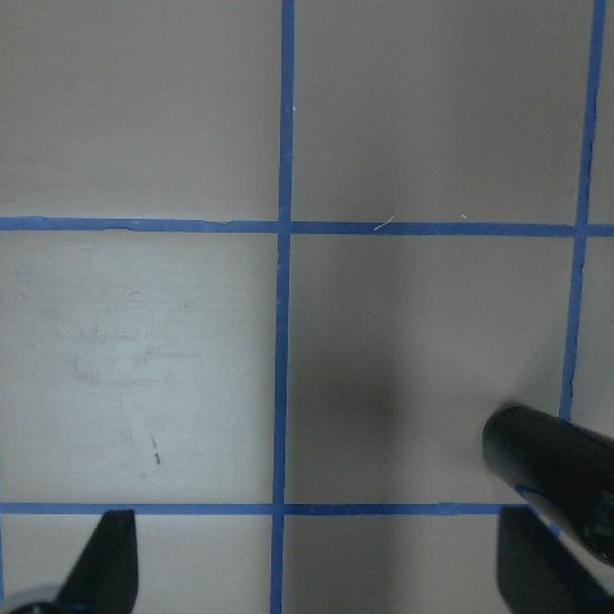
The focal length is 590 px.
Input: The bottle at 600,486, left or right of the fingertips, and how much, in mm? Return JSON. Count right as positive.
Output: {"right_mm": 183}
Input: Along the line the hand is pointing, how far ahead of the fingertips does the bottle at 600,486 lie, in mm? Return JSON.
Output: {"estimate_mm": 179}
